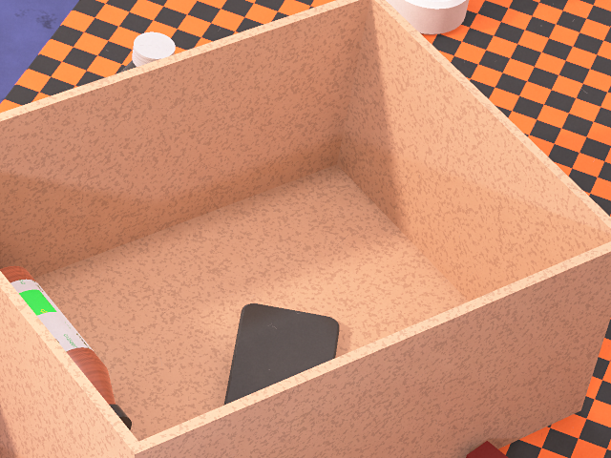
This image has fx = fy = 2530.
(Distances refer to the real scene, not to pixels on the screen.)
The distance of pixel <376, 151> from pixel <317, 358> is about nineteen centimetres.
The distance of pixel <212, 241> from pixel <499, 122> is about twenty-five centimetres.
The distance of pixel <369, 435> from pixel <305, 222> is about thirty centimetres.
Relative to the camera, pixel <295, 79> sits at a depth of one hundred eighty-seven centimetres.
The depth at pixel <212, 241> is one hundred eighty-nine centimetres.
